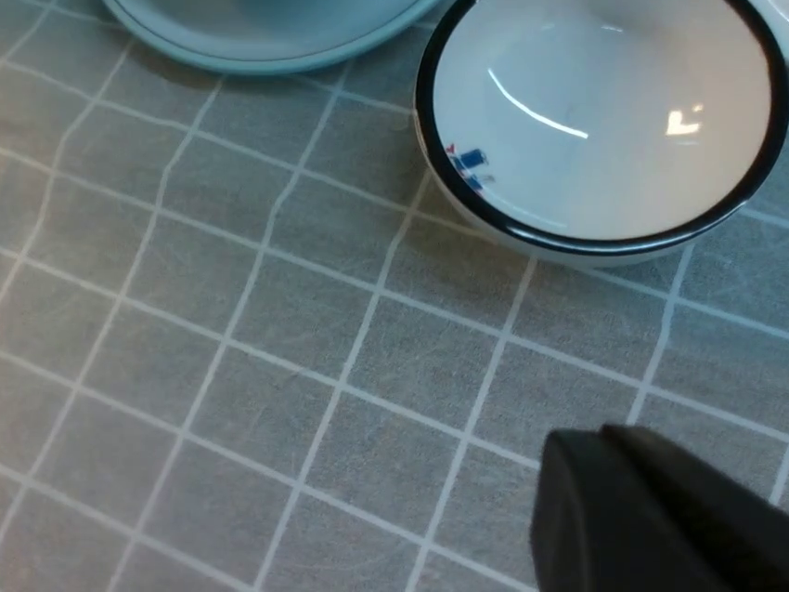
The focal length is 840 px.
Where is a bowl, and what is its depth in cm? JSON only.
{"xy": [601, 91], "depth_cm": 30.1}
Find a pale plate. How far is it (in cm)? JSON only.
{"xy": [230, 28], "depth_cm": 35.6}
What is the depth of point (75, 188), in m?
0.359
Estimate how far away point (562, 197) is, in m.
0.285
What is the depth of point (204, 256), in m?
0.339
